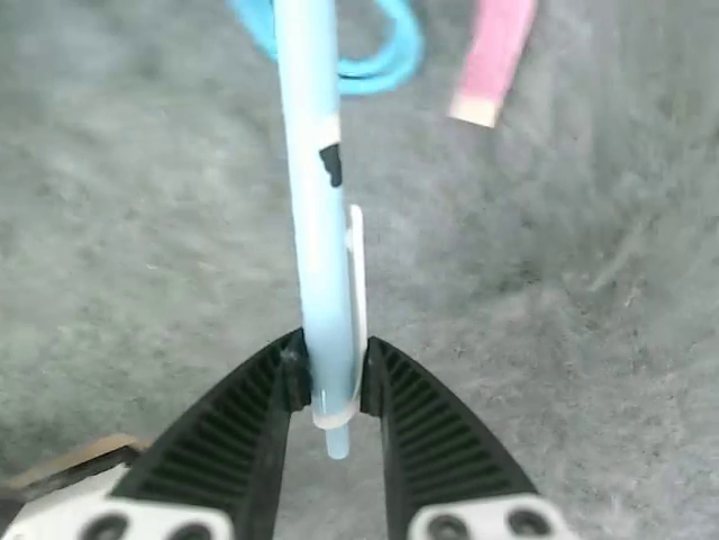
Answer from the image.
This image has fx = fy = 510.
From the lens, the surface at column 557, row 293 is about 8.7 in away.
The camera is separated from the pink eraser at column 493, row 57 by 6.9 in.
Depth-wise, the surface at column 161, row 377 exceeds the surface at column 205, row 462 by 5.1 in.
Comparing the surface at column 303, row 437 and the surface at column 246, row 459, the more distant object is the surface at column 303, row 437.
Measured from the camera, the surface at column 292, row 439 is 9.0 in away.
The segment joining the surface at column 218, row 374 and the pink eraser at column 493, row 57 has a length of 6.5 in.
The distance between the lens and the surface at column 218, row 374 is 8.6 in.
